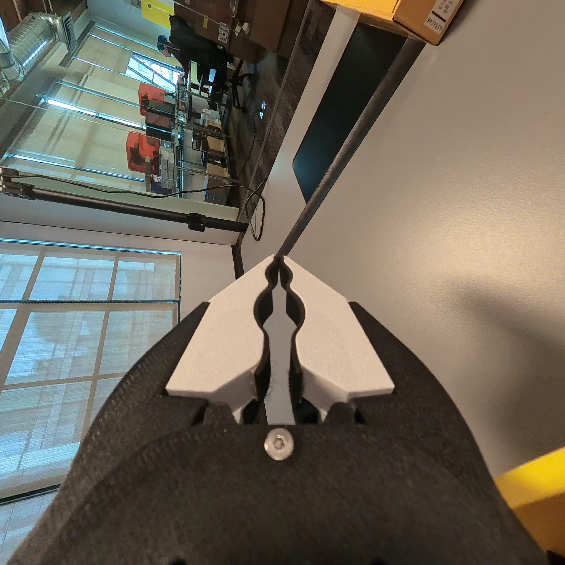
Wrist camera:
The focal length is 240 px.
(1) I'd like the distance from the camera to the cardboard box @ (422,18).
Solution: approx. 0.154 m
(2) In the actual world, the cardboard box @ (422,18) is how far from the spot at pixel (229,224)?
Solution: approx. 0.487 m
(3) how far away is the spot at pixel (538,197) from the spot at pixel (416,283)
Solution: approx. 0.077 m
